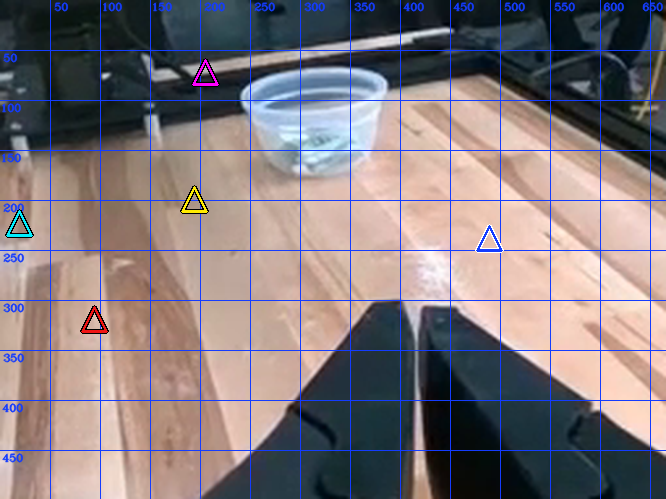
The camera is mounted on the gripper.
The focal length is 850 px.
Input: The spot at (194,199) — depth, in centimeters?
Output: 58.6 cm
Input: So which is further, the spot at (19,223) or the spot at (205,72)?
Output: the spot at (205,72)
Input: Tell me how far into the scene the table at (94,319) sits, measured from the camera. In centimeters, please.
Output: 45.9 cm
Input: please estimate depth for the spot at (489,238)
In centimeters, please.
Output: 50.1 cm
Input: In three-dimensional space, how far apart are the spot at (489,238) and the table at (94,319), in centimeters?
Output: 22.9 cm
